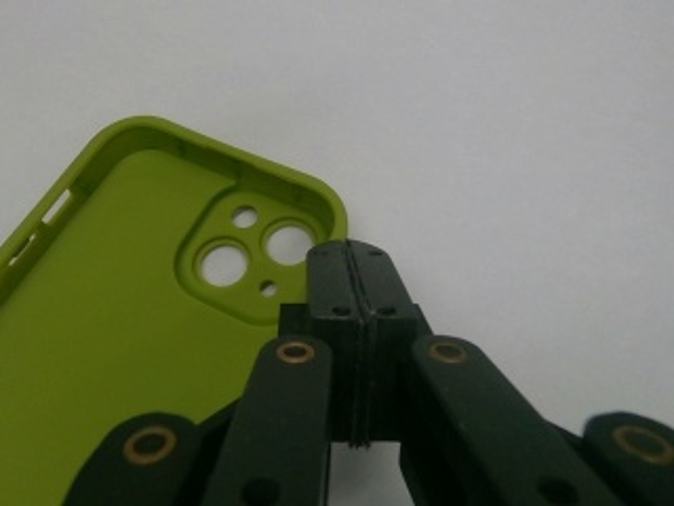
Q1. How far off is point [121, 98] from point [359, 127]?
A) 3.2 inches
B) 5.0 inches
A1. A) 3.2 inches

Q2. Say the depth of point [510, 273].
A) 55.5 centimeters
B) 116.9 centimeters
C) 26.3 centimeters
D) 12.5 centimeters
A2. D) 12.5 centimeters

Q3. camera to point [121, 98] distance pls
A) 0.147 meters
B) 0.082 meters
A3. A) 0.147 meters

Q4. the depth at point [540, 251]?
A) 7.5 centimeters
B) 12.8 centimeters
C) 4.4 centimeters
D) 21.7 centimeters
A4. B) 12.8 centimeters

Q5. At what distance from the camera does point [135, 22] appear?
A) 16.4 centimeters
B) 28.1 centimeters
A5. A) 16.4 centimeters

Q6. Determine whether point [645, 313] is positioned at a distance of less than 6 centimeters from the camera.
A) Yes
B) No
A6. B) No

